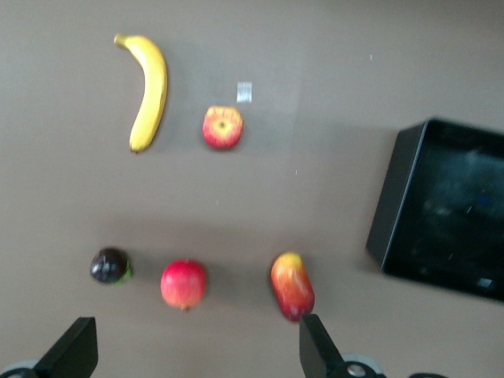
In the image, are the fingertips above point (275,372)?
Yes.

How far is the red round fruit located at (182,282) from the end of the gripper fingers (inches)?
The fingertips are 16 in from the red round fruit located at (182,282).

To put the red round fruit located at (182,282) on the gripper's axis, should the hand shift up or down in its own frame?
To aim directly at the red round fruit located at (182,282), the end effector must shift, in its own frame, down.

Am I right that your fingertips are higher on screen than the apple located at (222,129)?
No.

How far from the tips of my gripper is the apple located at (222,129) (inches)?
About 16 in from the apple located at (222,129).

